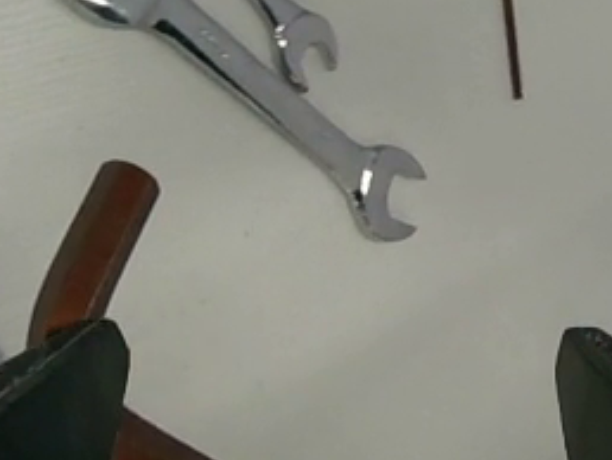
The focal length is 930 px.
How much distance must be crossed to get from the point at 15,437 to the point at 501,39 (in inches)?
17.87

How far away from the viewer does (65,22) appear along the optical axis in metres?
0.342

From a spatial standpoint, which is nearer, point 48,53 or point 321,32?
point 48,53

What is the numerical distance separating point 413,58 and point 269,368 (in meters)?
0.173

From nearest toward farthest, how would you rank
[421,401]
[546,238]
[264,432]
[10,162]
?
[10,162] → [264,432] → [421,401] → [546,238]

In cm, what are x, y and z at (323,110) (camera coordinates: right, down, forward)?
(0.9, -5.5, 43.0)

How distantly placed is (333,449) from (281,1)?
21.2cm

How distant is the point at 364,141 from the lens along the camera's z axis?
0.450 meters

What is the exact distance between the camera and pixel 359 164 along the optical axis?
44.2cm

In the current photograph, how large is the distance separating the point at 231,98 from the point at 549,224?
25.4 cm

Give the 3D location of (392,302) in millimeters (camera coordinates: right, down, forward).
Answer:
(45, 37, 472)

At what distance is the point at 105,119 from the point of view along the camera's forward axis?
1.165 feet

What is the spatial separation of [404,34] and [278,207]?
0.117 meters

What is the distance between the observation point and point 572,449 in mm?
139

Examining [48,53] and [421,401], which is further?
[421,401]

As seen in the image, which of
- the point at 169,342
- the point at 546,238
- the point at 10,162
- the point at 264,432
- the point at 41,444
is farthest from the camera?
the point at 546,238

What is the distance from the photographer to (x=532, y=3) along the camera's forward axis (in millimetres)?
536

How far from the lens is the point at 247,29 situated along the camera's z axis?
1.305 feet

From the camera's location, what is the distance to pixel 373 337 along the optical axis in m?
0.464

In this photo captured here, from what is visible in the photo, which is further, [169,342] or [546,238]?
[546,238]

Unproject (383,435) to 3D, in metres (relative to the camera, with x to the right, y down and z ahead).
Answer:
(0.040, 0.105, 0.474)

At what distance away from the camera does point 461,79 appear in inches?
19.51

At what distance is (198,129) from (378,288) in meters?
0.134
